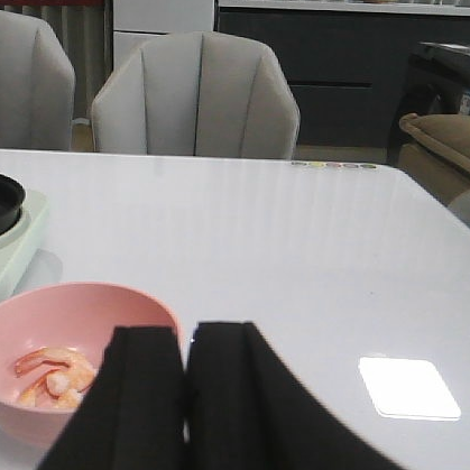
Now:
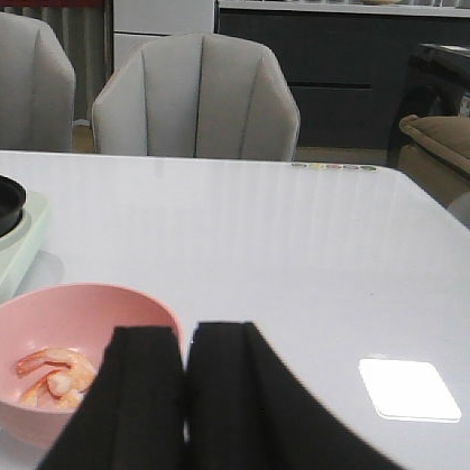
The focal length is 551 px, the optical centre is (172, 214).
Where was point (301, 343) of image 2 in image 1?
[300, 342]
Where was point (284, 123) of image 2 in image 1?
[284, 122]
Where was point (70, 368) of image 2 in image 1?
[68, 367]
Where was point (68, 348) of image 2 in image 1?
[67, 347]
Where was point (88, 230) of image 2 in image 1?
[87, 229]
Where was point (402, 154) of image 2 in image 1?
[402, 152]
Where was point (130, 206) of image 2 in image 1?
[129, 205]
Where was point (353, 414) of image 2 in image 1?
[353, 413]
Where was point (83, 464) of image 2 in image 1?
on the gripper
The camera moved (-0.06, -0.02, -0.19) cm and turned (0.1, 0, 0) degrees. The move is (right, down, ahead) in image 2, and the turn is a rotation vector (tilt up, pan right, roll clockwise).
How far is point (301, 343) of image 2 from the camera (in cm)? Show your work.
In image 1: (300, 342)
Lens distortion: small
With the camera's turn undone = (300, 342) rotated by (-0.1, 0, 0) degrees = (300, 343)
Parallax in x = 300 − 301 = -1 px, too small to triangulate
Estimated depth ≈ 45.0 cm
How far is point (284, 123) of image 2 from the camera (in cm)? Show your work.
In image 1: (284, 122)
Lens distortion: small
With the camera's turn undone = (284, 122) rotated by (-0.1, 0, 0) degrees = (284, 123)
Parallax in x = 284 − 284 = 0 px, too small to triangulate
Estimated depth ≈ 123.7 cm
